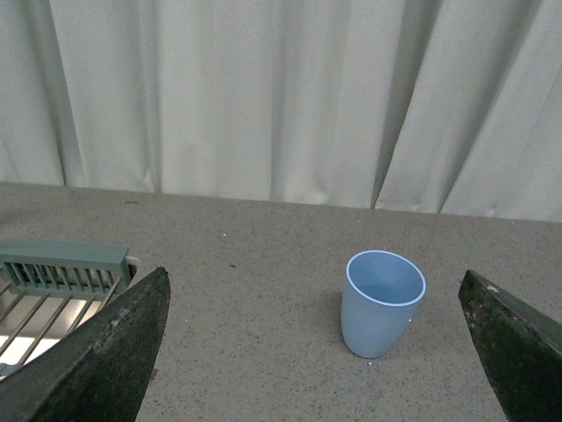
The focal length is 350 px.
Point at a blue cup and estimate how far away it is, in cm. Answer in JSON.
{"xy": [385, 286], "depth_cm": 40.0}
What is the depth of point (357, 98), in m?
0.542
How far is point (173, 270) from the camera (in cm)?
49.4
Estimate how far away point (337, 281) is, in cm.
49.1
